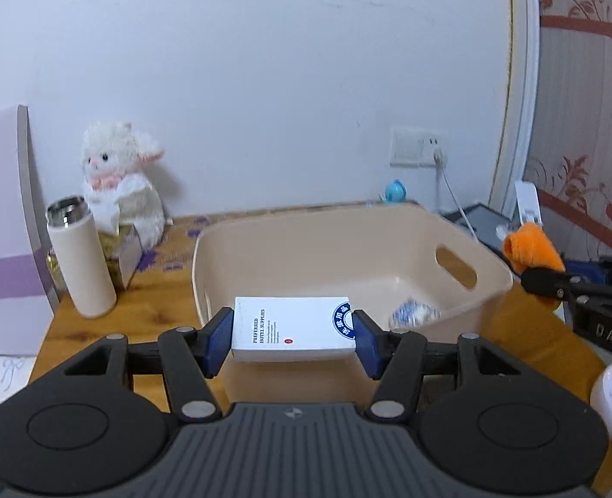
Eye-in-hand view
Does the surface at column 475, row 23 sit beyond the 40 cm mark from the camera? Yes
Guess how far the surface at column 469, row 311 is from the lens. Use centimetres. The camera is 24.0 cm from the surface at column 469, row 311.
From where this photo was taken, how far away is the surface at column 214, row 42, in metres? It's 0.484 m away.
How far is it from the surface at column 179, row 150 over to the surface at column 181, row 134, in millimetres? I'd say 31 mm.
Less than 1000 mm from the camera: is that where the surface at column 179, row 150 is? Yes
